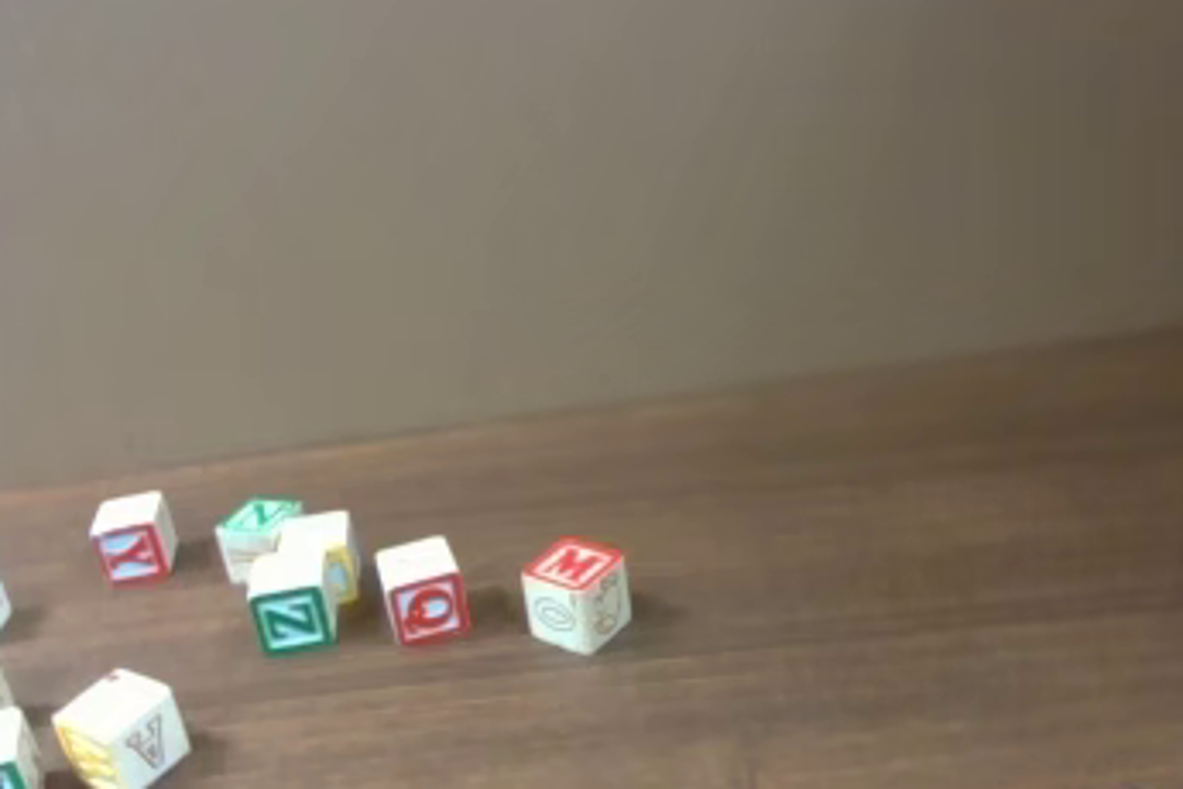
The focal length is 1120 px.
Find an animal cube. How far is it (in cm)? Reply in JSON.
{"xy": [121, 728], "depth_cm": 38.1}
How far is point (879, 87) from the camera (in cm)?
57.5
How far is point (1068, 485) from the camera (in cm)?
49.6
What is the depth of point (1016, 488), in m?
0.50
